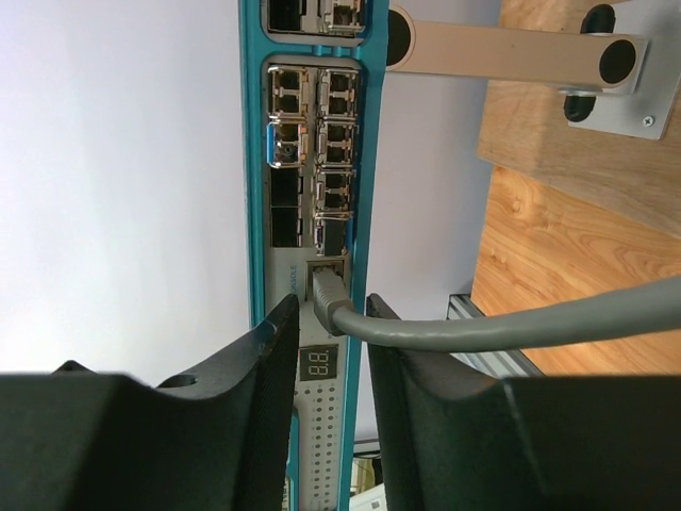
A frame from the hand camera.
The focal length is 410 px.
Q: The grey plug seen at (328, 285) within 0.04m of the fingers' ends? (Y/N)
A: Y
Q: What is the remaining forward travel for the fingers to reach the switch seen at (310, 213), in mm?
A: 19mm.
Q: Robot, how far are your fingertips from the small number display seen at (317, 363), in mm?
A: Close to 28mm.
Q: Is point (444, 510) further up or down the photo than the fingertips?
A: Point (444, 510) is further down in the photo.
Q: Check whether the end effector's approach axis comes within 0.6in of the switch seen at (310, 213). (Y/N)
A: N
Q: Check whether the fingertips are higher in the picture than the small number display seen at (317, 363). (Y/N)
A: Y.
